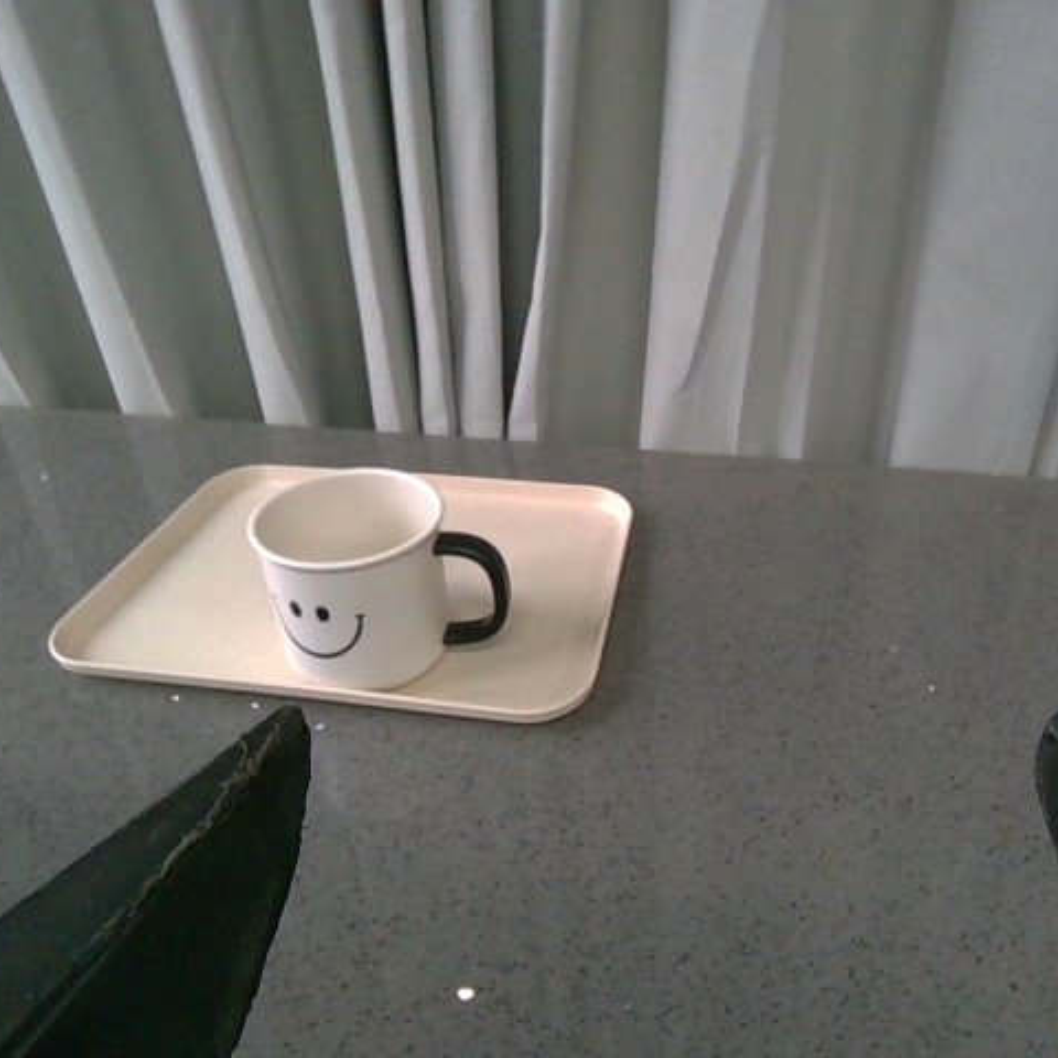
(1) Toward which side of the frame must the plate at 164,607 be moved to get to the mug? Choose left or right.
[A] left
[B] right
Solution: B
(2) In this gripper camera view, is the mug too wide to fit between fingers that open to 0.06 meters?
[A] No
[B] Yes
Solution: B
